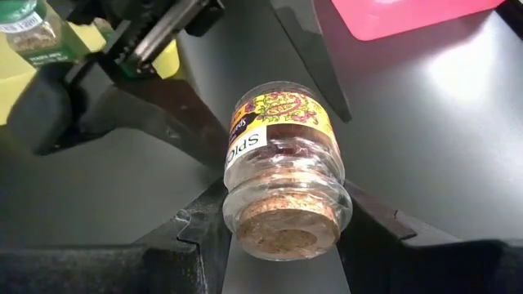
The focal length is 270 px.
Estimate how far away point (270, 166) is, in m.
0.078
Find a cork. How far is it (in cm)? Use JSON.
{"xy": [282, 227], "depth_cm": 7.5}
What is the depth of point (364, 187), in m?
0.280
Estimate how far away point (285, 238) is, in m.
0.079
